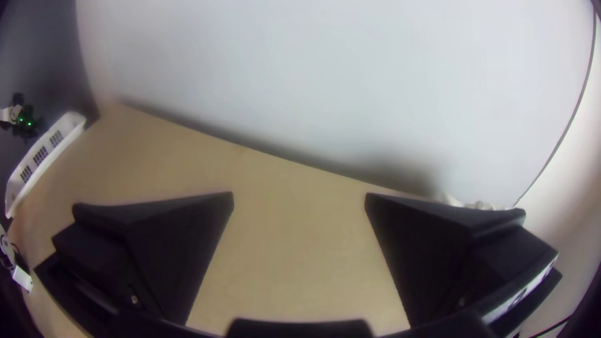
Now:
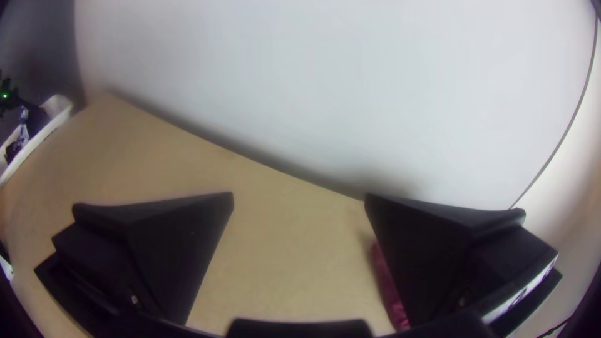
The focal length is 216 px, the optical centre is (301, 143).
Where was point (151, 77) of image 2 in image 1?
[160, 84]
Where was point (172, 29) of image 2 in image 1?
[175, 35]
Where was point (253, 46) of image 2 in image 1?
[254, 41]
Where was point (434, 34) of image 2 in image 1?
[432, 9]
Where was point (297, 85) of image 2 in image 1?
[301, 76]
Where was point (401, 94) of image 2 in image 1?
[407, 75]
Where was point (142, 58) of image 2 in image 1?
[149, 66]
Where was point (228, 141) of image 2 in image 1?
[240, 138]
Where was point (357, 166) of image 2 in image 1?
[370, 153]
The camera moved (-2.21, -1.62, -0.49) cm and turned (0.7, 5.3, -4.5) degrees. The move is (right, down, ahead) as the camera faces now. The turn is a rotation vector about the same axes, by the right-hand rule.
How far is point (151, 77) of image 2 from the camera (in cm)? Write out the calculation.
In image 1: (160, 84)
Lens distortion: too large to triangulate
Depth by eye ≈ 59.0 cm
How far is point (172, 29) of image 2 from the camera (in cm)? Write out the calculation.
In image 1: (175, 35)
Lens distortion: too large to triangulate
Depth by eye ≈ 46.8 cm
